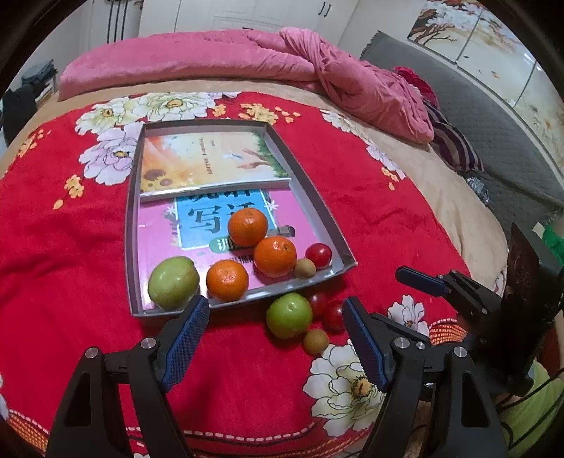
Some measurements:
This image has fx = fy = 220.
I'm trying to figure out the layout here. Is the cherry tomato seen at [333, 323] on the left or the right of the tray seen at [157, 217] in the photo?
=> Right
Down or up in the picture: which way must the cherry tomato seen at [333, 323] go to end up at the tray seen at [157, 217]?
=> Up
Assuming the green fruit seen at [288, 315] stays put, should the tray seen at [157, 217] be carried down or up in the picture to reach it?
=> Down
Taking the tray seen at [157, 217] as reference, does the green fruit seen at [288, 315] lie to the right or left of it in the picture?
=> Right
